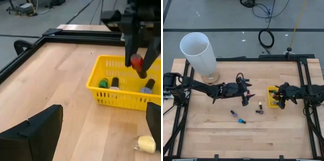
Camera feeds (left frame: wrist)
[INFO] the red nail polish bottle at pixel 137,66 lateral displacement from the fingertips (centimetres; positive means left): -6.5
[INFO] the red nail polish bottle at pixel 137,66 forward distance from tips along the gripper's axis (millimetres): 131
